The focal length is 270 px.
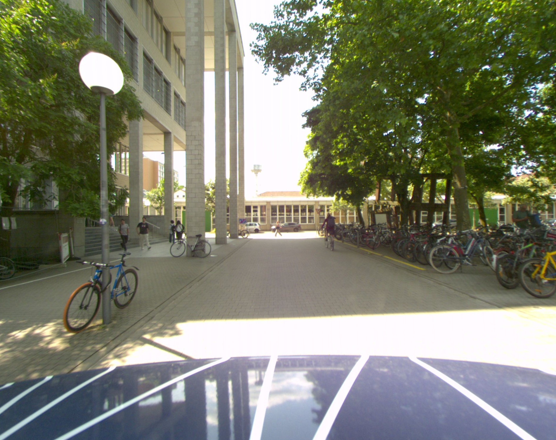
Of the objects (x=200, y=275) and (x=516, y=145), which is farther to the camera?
(x=516, y=145)

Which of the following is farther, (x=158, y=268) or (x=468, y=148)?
(x=468, y=148)

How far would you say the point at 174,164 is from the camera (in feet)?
74.0

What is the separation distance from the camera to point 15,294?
6.10 m

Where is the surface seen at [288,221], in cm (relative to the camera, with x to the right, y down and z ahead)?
(165, 24, 4336)

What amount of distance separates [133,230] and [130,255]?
12.8 feet

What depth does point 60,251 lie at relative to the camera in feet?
30.1

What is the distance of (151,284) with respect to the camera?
23.0ft

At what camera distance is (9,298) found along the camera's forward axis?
5761 millimetres

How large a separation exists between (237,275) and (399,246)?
678cm

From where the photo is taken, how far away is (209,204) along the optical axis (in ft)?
129

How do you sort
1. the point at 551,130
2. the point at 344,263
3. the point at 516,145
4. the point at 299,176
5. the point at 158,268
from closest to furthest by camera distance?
the point at 158,268, the point at 344,263, the point at 551,130, the point at 516,145, the point at 299,176

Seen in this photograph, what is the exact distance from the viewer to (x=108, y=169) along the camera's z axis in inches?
375

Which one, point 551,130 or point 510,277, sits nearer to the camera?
point 510,277

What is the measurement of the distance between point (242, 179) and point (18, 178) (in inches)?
891

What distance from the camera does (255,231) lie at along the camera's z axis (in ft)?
128

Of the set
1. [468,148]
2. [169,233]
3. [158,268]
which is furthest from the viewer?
[169,233]

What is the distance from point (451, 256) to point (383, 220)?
69.9 ft

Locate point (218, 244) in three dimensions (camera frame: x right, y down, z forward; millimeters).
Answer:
(-3698, 1489, 16754)

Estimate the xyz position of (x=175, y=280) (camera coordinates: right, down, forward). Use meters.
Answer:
(-2.90, 1.69, 7.53)

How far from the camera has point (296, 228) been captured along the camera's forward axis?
39.4 m

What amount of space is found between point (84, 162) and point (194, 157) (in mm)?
3804

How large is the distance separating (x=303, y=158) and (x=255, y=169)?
152 ft
